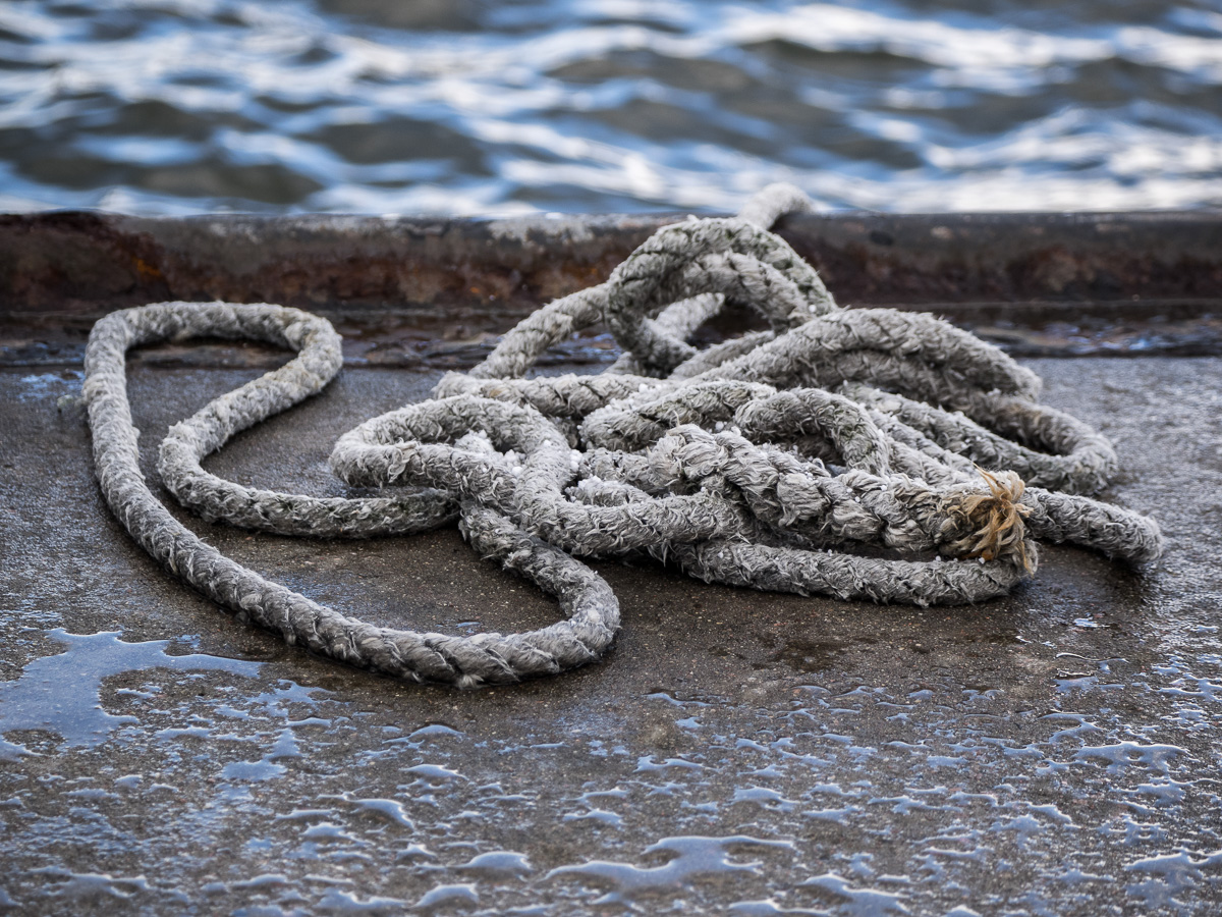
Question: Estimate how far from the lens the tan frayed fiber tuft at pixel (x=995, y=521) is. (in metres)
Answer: 1.30 m

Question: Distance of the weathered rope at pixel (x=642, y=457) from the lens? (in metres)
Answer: 1.41 m

